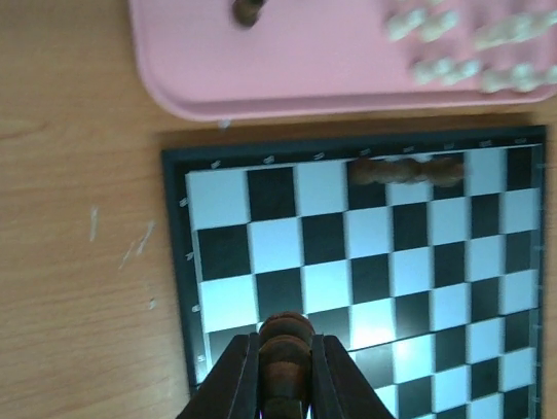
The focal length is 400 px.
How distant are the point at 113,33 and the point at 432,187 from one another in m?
0.220

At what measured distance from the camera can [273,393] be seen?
0.210 feet

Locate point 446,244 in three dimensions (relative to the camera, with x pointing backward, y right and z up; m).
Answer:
(-0.282, 0.119, -0.025)

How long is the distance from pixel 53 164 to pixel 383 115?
0.681 feet

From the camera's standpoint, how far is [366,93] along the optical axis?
268 millimetres

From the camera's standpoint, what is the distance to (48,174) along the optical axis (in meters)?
0.223

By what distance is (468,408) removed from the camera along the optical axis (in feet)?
0.998

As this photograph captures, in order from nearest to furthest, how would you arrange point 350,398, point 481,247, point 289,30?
point 350,398 → point 289,30 → point 481,247

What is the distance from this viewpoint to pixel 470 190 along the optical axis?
283 millimetres

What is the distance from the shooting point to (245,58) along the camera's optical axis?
0.799ft

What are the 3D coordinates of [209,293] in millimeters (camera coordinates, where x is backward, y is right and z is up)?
(-238, -41, -50)

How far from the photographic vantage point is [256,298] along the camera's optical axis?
24.7 centimetres

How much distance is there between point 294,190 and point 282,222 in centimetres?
2.1

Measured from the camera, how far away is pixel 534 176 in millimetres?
299

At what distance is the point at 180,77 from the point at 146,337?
0.157 m

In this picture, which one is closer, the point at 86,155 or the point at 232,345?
the point at 232,345

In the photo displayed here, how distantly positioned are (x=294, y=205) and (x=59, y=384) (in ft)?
0.572

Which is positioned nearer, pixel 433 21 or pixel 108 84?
pixel 108 84

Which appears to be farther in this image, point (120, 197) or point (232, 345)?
point (120, 197)

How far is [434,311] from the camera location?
0.936ft

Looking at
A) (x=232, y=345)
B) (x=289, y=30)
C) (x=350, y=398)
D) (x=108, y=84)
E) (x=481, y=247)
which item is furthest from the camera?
(x=481, y=247)

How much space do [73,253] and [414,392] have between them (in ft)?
0.816

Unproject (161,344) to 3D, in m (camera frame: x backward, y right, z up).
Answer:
(-0.249, -0.073, -0.084)
